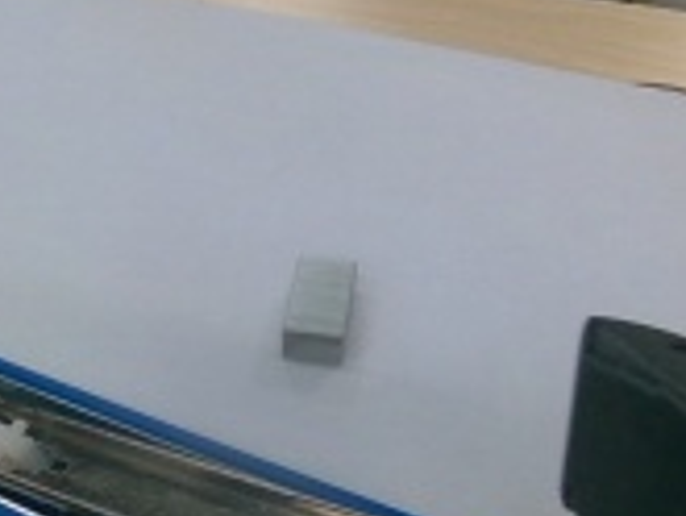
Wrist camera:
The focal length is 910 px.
Question: How much more distant than point column 359, row 513 is the small staple block near column 318, row 310?
Answer: 7.5 cm

Question: Which lies at the greater depth: point column 180, row 347 or point column 376, row 114?
Answer: point column 376, row 114

Question: Judge whether point column 222, row 101 lies more than 60 cm away from the camera.
Answer: no

Question: Length of the straight line joining point column 222, row 101 and the small staple block near column 318, row 310?
Answer: 10.0 cm

Question: What's the distance to point column 638, row 260 from the camera position?
Answer: 21.7 cm

Question: What's the 3D distance point column 297, row 305 to point column 180, row 347?
Answer: 2.6 cm

Question: What's the distance to point column 35, row 468 from the camera position?
Answer: 12.2 cm

